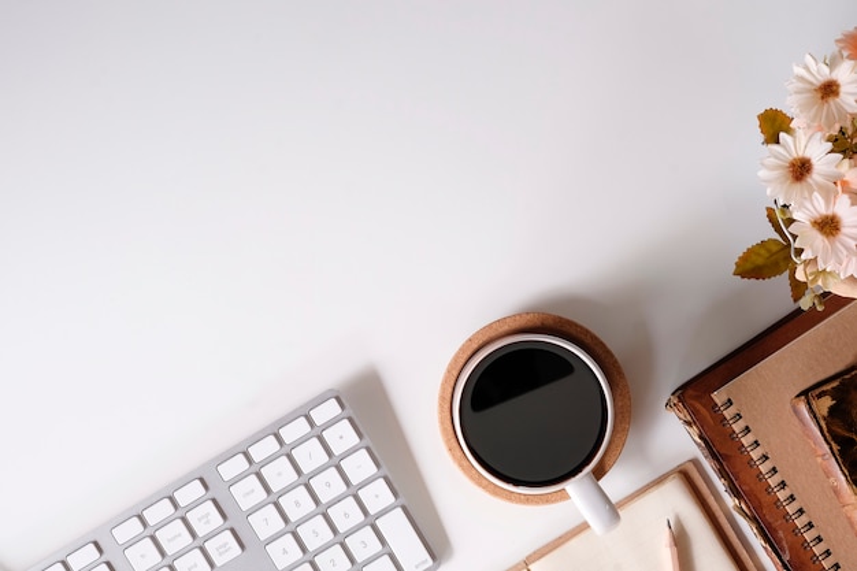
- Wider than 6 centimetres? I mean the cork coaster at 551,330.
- yes
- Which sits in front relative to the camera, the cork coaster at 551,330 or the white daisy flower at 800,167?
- the white daisy flower
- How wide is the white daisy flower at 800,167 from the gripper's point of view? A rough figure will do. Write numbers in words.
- four centimetres
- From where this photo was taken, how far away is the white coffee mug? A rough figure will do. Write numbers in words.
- sixty-nine centimetres
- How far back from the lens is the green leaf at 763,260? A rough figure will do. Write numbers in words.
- sixty-six centimetres
